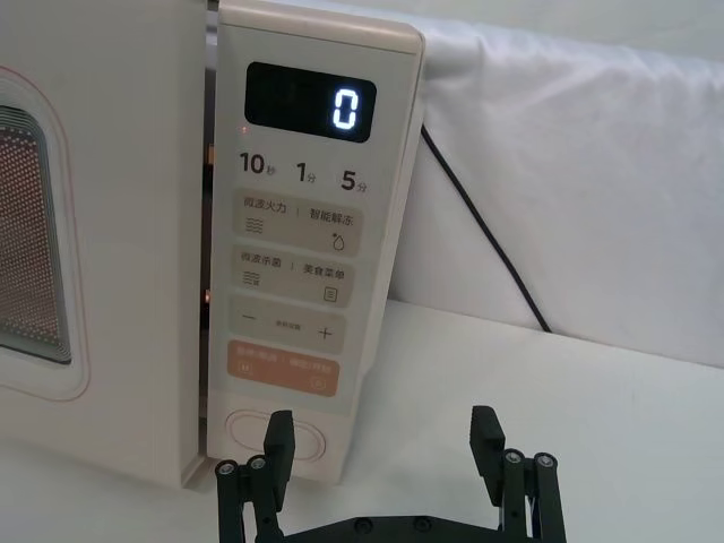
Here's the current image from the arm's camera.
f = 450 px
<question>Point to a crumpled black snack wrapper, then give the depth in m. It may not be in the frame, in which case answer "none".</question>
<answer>none</answer>
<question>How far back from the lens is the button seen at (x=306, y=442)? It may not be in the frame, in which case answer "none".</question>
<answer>0.256 m</answer>
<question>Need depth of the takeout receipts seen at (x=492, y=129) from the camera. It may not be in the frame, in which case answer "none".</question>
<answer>none</answer>
